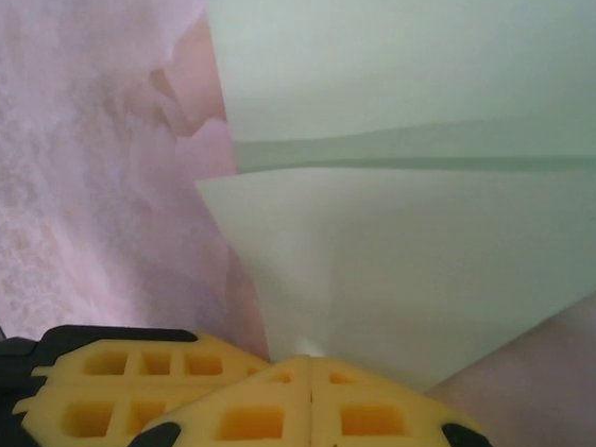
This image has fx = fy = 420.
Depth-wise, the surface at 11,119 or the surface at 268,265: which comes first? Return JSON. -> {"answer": "surface at 268,265"}
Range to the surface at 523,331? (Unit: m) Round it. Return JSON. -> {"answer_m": 0.07}
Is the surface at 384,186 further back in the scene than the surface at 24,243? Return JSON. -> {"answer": false}
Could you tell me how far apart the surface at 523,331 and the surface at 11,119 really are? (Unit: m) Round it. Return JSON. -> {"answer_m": 0.26}
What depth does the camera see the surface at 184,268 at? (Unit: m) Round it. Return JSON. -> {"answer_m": 0.14}
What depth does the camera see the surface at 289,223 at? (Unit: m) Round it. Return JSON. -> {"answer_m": 0.10}
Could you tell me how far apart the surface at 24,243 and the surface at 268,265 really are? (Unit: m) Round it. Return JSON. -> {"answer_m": 0.24}
